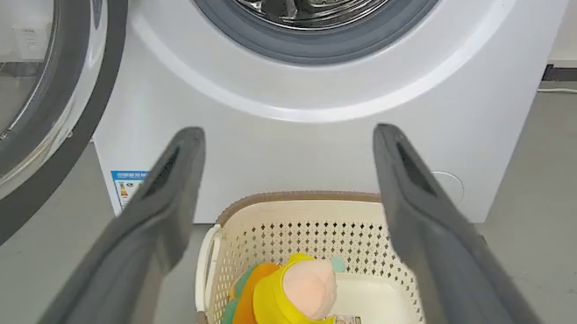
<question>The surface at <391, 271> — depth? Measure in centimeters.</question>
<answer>64.8 cm</answer>
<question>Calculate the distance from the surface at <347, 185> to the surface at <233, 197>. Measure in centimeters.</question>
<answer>17.6 cm</answer>
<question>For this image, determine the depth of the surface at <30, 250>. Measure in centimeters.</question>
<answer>71.6 cm</answer>
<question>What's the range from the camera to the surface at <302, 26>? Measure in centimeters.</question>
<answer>55.0 cm</answer>
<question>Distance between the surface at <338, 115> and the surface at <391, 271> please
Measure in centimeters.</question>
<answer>24.8 cm</answer>
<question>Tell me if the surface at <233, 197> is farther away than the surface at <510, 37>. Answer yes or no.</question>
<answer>yes</answer>
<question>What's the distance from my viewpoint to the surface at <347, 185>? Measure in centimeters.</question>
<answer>65.9 cm</answer>
